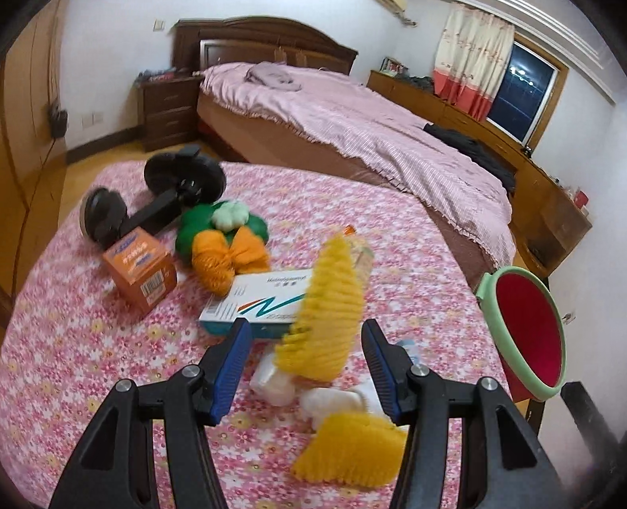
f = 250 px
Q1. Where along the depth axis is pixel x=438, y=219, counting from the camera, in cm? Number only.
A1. 66.1

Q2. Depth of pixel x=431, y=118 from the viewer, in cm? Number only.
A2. 243.5

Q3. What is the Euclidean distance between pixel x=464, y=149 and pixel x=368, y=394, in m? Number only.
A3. 1.665

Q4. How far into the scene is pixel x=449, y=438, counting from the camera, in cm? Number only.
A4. 14.8

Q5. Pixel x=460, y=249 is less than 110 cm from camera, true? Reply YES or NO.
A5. YES.

